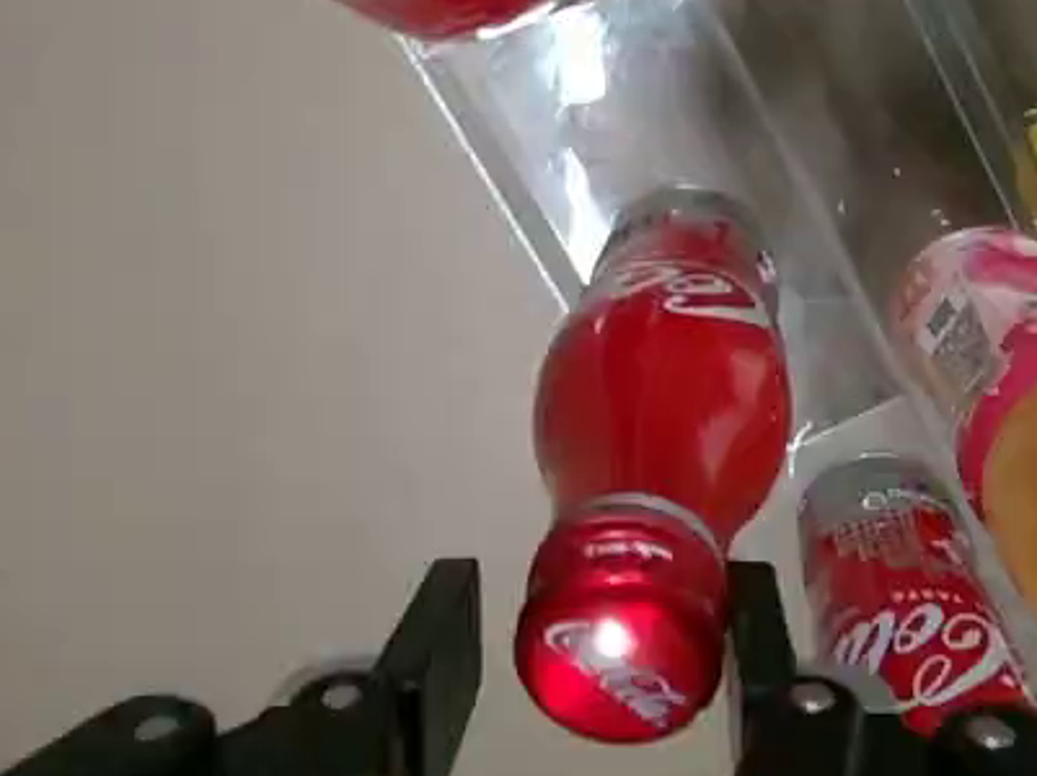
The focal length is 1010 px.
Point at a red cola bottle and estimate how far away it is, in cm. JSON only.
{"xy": [665, 376], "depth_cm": 17.7}
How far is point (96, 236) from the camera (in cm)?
47.4
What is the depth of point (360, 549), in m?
0.517
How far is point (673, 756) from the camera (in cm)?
54.5
